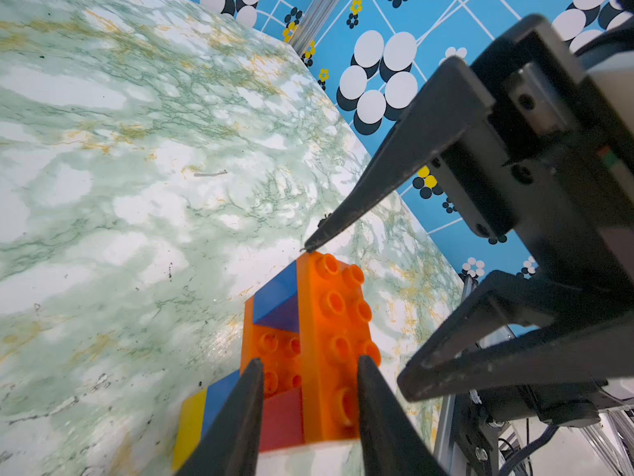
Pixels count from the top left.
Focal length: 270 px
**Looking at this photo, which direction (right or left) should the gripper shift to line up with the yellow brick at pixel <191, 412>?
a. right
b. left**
b

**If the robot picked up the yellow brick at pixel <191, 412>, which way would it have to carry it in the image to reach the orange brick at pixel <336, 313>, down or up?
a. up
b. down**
a

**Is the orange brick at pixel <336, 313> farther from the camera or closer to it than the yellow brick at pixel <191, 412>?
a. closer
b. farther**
a

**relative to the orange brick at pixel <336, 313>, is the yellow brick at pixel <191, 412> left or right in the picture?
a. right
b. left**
b

